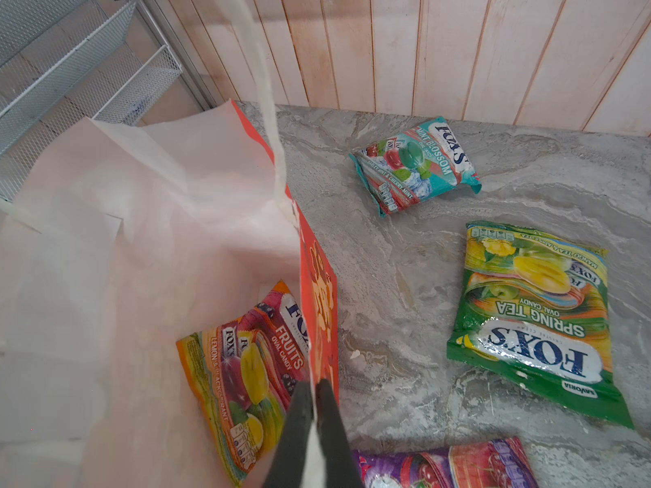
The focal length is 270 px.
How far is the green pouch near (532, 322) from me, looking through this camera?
26.7 cm.

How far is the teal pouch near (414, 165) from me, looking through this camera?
37.6 cm.

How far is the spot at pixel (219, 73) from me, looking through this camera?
57.5 cm.

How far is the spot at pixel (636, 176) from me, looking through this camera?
34.2 cm.

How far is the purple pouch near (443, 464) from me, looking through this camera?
24.6 cm.

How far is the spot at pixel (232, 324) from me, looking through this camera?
27.2 cm.

